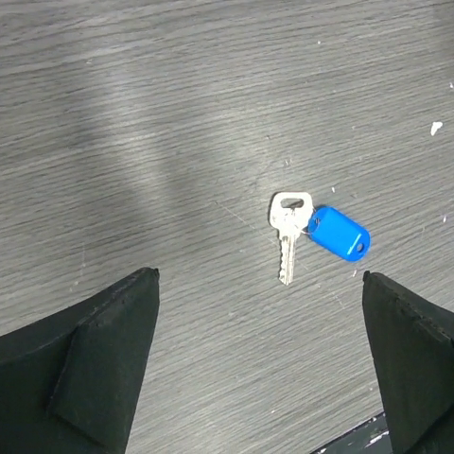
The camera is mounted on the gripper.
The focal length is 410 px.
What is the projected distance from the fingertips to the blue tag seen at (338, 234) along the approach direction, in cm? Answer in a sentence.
Moving straight along its axis, the tool tip reaches the level of the blue tag seen at (338, 234) after 6.7 cm.
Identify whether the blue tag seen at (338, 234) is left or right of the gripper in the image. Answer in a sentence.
To center on the blue tag seen at (338, 234), the arm must translate right.
